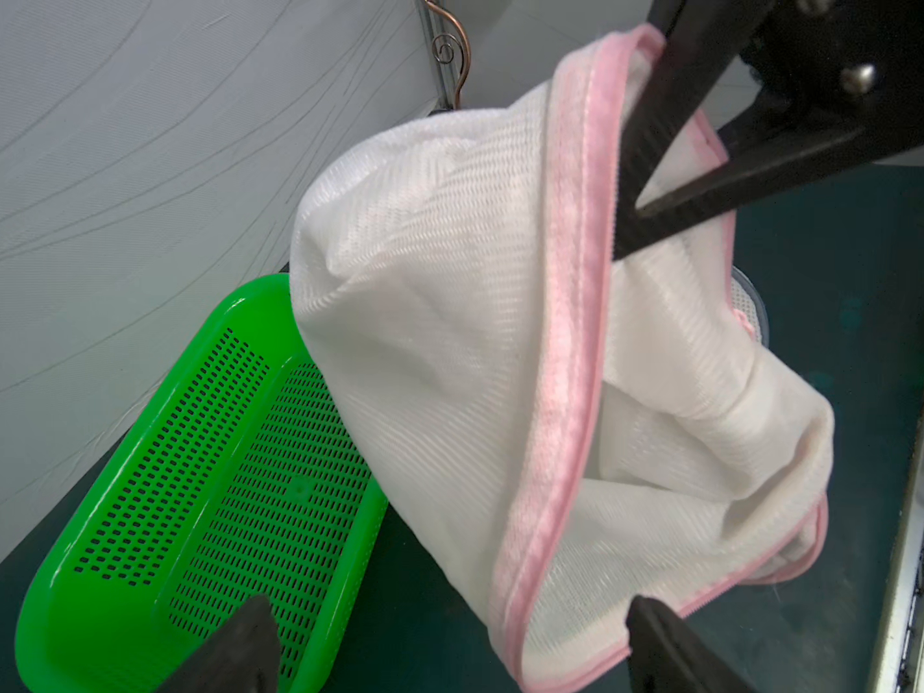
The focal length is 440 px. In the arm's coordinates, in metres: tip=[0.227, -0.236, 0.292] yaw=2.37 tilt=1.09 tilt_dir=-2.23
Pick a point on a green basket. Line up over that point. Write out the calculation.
Green basket: at (234, 504)
Where the gripper would land: (536, 677)
Error right in the picture ≈ -0.287 m
Error up in the picture ≈ 0.140 m
Picture right, in the arm's axes = (cos(yaw), sin(yaw)) = (cos(2.37), sin(2.37)) = (-0.717, 0.697)
Picture up, in the arm's axes = (-sin(yaw), cos(yaw)) = (-0.697, -0.717)
Move = error right · picture right + error up · picture up = -0.287 · (-0.717, 0.697) + 0.140 · (-0.697, -0.717) = (0.108, -0.300) m
Goal = tip + move = (0.227, -0.236) + (0.108, -0.300) = (0.335, -0.536) m
Length of the move = √(0.108² + (-0.300)²) = 0.319 m
Lined up already (within 0.02 m)? 0.319 ≥ 0.02, so no
